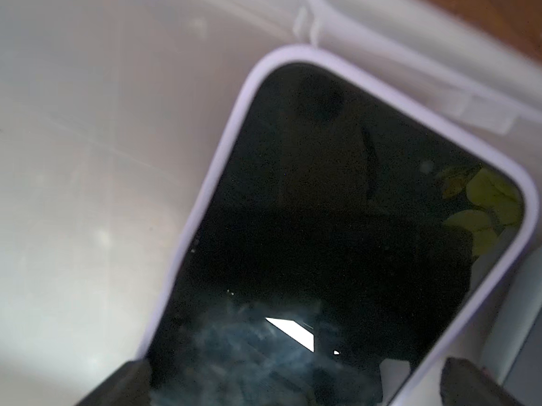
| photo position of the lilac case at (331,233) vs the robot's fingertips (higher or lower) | higher |
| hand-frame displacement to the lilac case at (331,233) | 14 mm to the right, 41 mm up, 11 mm forward |
